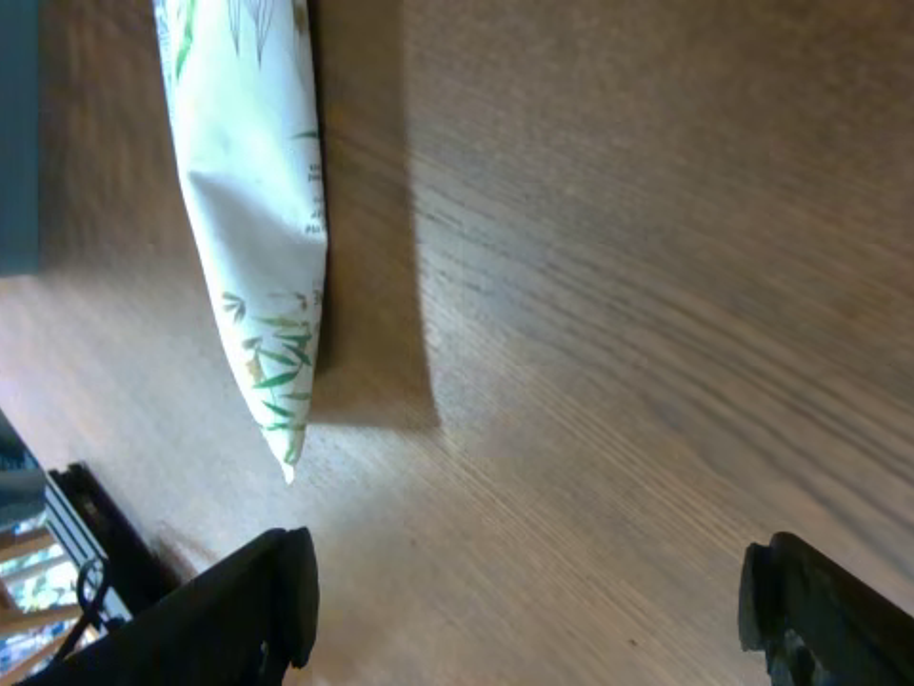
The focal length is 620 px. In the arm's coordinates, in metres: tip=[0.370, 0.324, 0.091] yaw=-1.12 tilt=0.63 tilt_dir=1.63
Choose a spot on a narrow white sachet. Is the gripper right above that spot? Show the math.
Narrow white sachet: at (235, 40)
Going straight down, the gripper lands at: (715, 408)
Gap right in the picture ≈ -0.157 m
Gap up in the picture ≈ 0.109 m
Picture right, in the arm's axes = (cos(yaw), sin(yaw)) = (cos(-1.12), sin(-1.12)) = (0.436, -0.900)
Picture up, in the arm's axes = (-sin(yaw), cos(yaw)) = (0.900, 0.436)
Move = gap right × picture right + gap up × picture up = -0.157 × (0.436, -0.900) + 0.109 × (0.900, 0.436) = (0.030, 0.189) m
New position = tip + move = (0.370, 0.324) + (0.030, 0.189) = (0.400, 0.513) m
Distance to move = √(0.030² + 0.189²) = 0.191 m
Lined up (within 0.02 m)? 0.191 ≥ 0.02, so no
